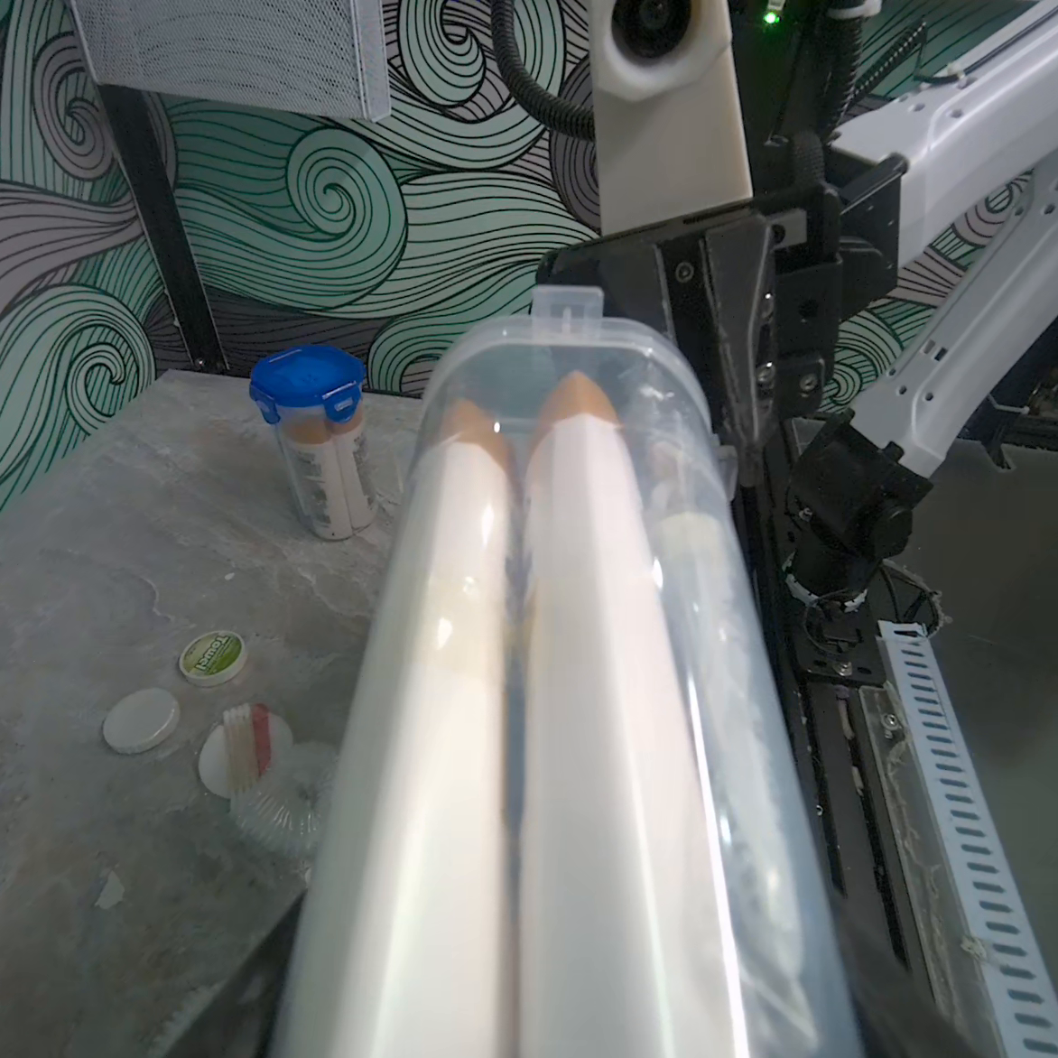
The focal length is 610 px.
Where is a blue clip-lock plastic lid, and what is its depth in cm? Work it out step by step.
Position in the image: (305, 377)
Opposite edges: (250, 385), (362, 382)
Size in the image = sqrt((362 - 250)**2 + (385 - 382)**2) = 112 px
Actual size ~ 8.5 cm
Distance = focal length * actual size / size in the image = 610 * 8.5 / 112 = 46.3 cm
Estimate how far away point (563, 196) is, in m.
0.677
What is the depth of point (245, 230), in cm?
74.0
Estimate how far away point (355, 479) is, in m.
0.547
